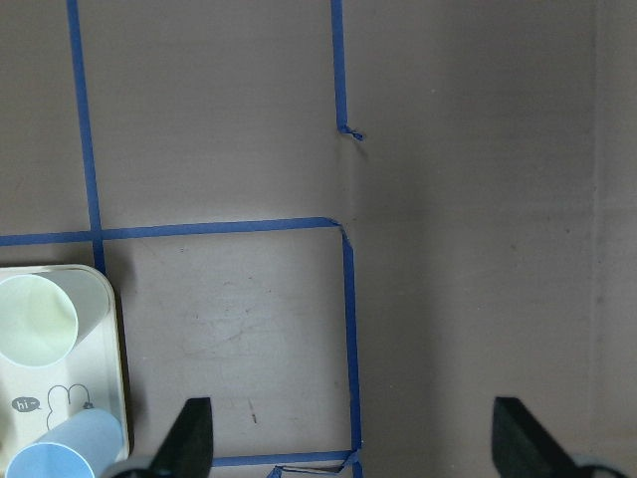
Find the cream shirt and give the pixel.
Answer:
The camera can't see the cream shirt from here.
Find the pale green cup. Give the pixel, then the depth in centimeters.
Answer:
(x=35, y=319), 43 centimetres
